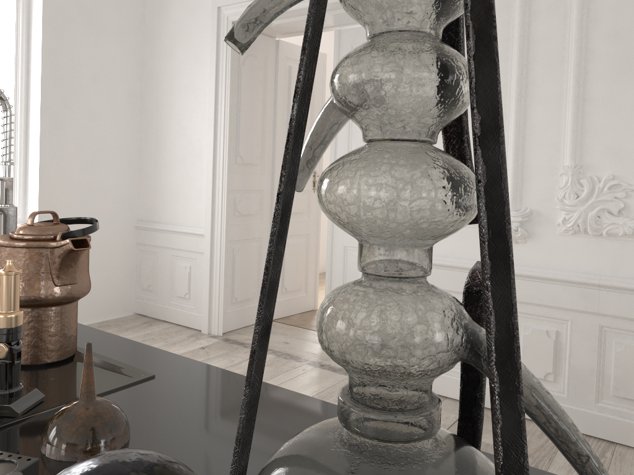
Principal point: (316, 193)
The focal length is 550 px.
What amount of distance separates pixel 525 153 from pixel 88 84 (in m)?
3.32

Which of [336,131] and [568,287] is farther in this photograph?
[568,287]

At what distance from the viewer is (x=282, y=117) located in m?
4.71

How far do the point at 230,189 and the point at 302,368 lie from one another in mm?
1494

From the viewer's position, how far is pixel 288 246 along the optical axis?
4834mm

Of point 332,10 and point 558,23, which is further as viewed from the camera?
point 332,10

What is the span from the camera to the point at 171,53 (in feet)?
14.9

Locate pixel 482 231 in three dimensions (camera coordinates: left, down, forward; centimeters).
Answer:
(-9, 2, 29)

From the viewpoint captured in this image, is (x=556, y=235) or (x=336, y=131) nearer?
(x=336, y=131)

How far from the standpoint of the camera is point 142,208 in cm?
477

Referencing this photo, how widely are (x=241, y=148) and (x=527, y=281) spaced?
7.84 ft

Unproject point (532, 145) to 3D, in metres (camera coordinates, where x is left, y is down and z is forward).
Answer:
(-1.15, -0.26, 2.91)

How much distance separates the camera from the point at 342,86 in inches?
13.3

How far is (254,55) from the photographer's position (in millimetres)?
4453

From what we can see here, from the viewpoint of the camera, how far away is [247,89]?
14.3ft

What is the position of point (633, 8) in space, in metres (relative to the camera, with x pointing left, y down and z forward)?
(-1.52, -0.90, 2.64)

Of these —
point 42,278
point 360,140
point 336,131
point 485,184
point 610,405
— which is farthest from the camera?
point 360,140

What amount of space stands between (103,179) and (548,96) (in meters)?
3.41

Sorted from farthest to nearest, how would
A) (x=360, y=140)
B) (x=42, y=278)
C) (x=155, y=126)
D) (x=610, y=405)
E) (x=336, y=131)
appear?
1. (x=155, y=126)
2. (x=360, y=140)
3. (x=610, y=405)
4. (x=42, y=278)
5. (x=336, y=131)

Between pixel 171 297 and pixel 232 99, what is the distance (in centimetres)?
172

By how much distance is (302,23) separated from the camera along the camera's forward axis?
13.5ft

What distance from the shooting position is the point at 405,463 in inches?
13.2

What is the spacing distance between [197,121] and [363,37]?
1.46 m
